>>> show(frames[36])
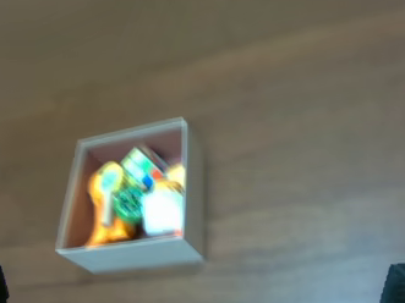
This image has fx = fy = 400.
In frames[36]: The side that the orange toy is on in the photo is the left.
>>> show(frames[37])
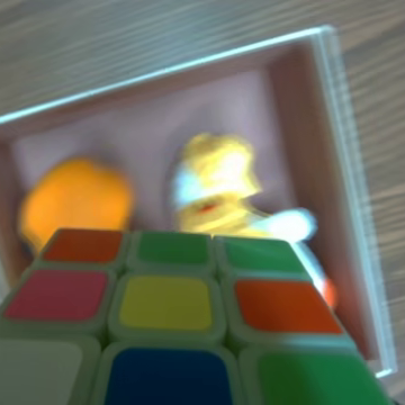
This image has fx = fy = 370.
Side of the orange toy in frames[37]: left.
